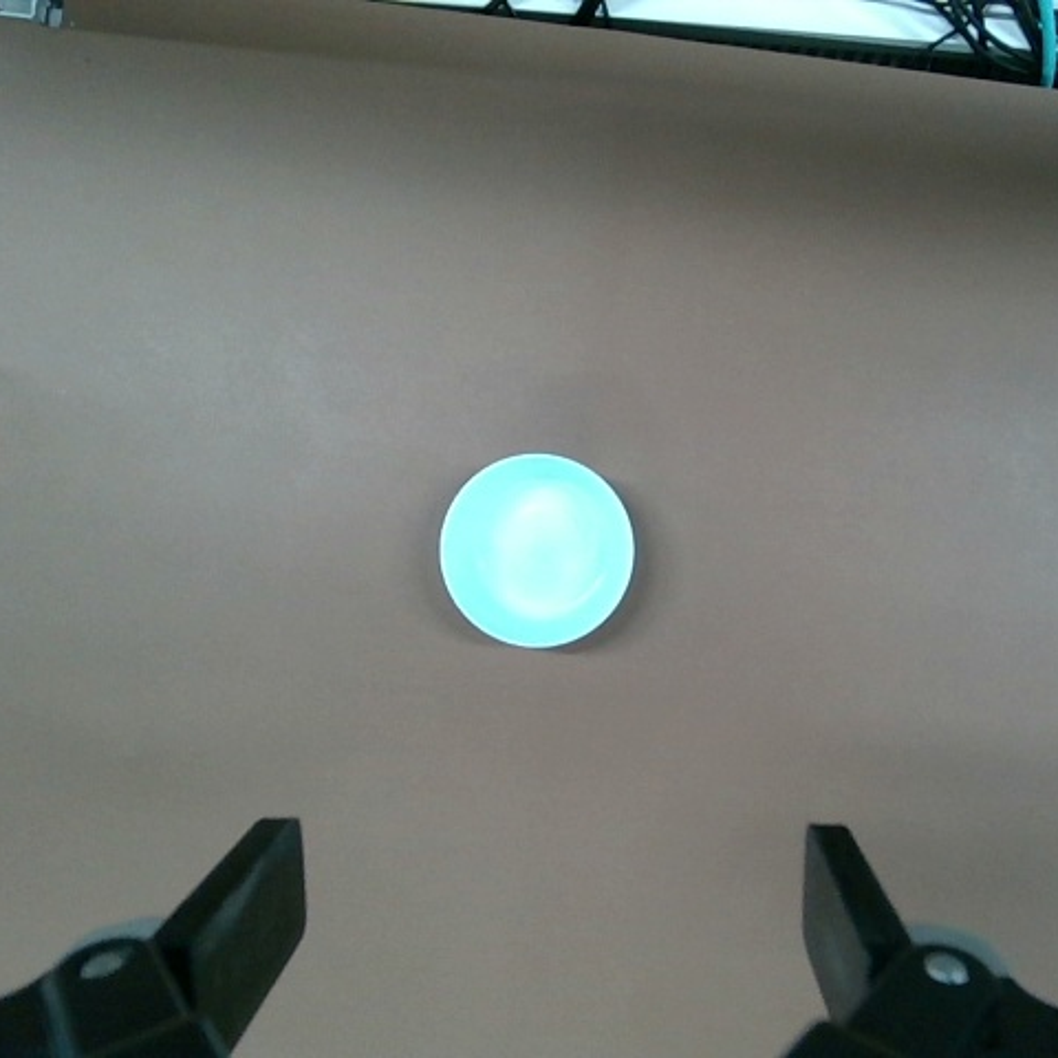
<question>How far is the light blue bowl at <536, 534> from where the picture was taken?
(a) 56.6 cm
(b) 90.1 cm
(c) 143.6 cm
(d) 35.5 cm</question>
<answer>a</answer>
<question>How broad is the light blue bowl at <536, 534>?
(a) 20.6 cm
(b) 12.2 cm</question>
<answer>b</answer>
